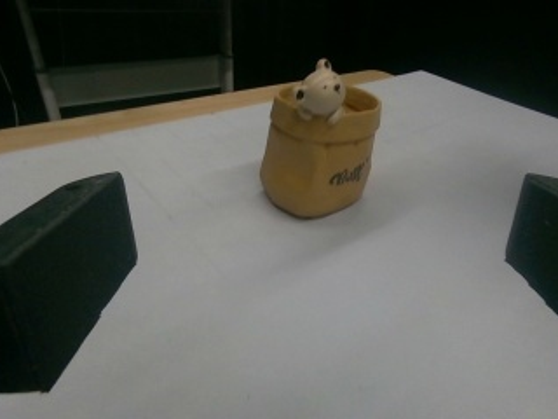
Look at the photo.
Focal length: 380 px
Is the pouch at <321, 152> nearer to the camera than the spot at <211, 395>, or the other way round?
The spot at <211, 395>.
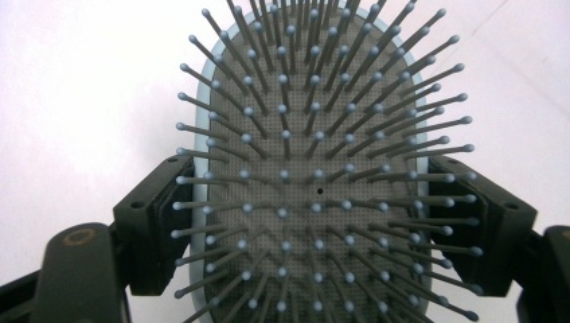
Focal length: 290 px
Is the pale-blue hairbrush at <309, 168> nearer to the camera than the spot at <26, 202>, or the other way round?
The pale-blue hairbrush at <309, 168>.
